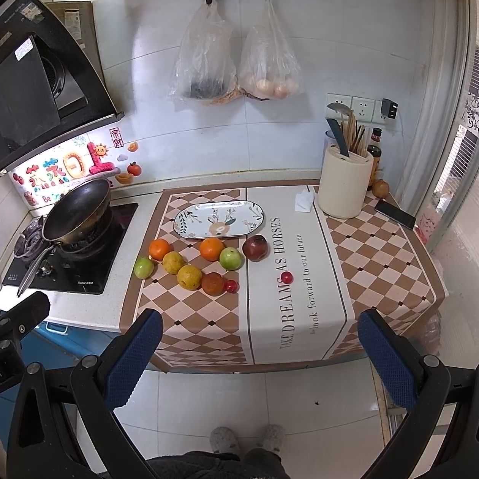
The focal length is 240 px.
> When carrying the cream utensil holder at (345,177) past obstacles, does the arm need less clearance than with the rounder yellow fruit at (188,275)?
No
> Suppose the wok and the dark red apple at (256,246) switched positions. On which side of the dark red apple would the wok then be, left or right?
Right
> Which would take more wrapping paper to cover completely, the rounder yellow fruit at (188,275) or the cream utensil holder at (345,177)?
The cream utensil holder
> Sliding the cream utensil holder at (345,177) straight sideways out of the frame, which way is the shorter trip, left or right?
Right
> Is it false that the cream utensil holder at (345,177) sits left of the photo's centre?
Yes
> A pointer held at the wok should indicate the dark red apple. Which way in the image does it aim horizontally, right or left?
Right
